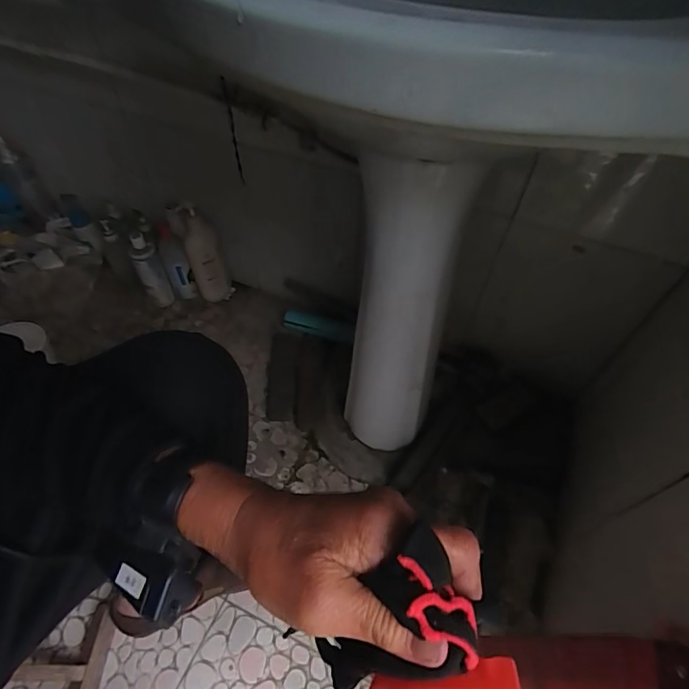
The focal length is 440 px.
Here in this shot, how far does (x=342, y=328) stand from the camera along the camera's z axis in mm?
987

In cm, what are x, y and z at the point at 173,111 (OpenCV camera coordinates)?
(-30.1, -41.0, 77.1)

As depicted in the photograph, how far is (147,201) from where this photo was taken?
3.351ft

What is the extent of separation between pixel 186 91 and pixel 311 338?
0.529 metres

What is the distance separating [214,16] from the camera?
0.727 feet

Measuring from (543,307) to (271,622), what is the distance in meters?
0.709

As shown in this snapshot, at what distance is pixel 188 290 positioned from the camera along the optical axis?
107.8cm

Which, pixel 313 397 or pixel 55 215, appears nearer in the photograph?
pixel 313 397

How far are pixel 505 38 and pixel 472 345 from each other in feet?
2.424

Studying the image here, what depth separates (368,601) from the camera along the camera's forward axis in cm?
21.4

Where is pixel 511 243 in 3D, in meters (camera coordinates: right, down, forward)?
(0.279, -0.169, 0.730)

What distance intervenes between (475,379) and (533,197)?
604mm

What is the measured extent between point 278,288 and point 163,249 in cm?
27.9

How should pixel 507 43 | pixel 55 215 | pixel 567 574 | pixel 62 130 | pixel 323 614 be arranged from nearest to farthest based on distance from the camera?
pixel 507 43 < pixel 323 614 < pixel 567 574 < pixel 62 130 < pixel 55 215

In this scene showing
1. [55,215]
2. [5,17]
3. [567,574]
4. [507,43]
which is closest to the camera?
[507,43]

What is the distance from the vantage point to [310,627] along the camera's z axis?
21.0 centimetres

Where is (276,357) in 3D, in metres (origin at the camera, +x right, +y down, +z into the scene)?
(-0.156, 0.029, 0.996)

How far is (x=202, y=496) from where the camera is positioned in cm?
26.7

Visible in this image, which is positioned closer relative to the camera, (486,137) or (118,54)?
(486,137)

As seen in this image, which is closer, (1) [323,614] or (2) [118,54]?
(1) [323,614]

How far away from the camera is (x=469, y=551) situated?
22.9cm

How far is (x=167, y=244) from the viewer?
100.5 centimetres

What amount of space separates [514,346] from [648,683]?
0.596 meters
